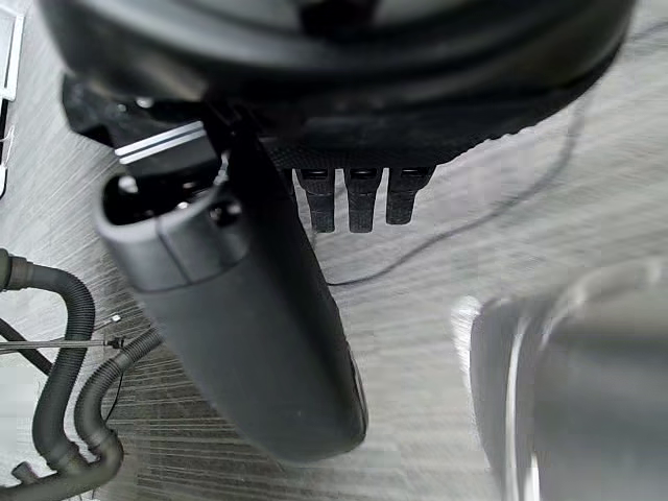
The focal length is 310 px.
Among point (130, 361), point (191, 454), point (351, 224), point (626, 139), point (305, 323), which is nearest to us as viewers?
point (305, 323)

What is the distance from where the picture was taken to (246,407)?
66mm

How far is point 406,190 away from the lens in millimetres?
133

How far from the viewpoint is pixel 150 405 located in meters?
0.995

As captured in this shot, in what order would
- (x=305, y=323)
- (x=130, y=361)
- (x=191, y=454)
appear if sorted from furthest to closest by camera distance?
(x=191, y=454)
(x=130, y=361)
(x=305, y=323)

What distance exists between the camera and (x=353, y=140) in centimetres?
6.2

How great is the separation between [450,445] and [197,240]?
0.665m

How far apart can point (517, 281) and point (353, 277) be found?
32.0cm

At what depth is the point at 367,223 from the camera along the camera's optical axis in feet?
0.610

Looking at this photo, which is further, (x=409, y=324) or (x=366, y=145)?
(x=409, y=324)

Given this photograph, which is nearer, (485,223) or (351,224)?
(351,224)

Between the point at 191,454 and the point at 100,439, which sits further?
the point at 191,454

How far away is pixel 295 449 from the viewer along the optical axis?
79 millimetres

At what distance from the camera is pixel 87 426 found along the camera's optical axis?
0.584 meters

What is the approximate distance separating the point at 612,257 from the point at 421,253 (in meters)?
0.295

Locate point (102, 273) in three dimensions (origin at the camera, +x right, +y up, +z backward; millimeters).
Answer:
(-907, -73, -1213)

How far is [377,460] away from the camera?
2.075ft

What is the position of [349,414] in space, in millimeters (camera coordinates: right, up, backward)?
(3, -40, -79)

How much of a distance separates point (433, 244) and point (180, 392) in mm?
853

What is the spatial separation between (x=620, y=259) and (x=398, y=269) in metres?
0.354

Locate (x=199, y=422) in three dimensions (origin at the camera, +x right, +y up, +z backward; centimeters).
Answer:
(-39.0, -47.2, -88.8)

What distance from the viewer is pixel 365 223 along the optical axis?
186 mm

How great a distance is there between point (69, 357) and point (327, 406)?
0.729m
